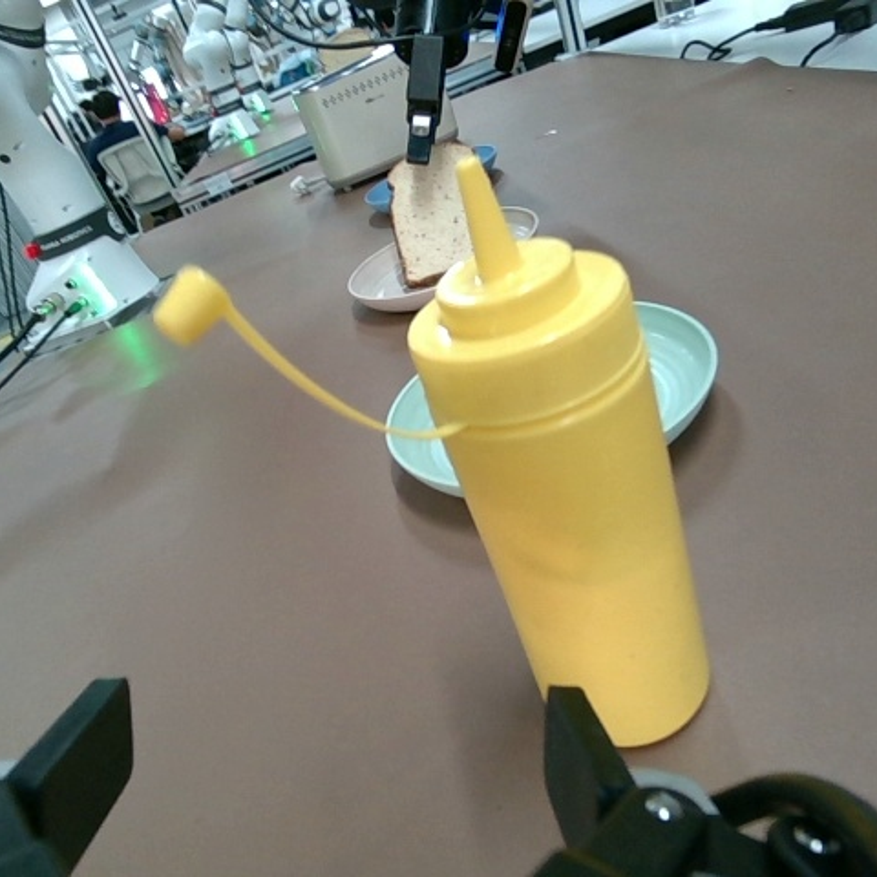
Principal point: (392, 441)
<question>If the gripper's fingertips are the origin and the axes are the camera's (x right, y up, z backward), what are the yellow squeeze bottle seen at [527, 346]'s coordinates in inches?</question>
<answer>1.7, 3.2, -0.2</answer>
